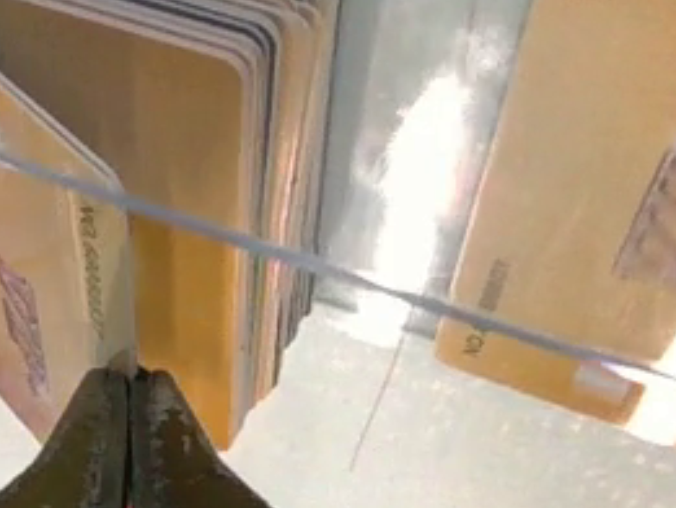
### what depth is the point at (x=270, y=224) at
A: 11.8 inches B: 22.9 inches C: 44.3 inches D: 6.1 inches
D

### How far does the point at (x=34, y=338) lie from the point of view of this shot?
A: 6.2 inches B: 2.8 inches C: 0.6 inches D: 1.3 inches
A

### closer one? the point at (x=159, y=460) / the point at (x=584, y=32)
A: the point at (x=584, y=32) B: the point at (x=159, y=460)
B

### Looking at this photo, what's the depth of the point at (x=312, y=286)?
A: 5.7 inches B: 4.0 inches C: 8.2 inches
C

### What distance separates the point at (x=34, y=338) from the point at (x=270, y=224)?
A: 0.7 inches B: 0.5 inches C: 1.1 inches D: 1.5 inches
D

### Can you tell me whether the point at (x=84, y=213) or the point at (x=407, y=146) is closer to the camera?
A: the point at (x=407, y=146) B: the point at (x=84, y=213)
B

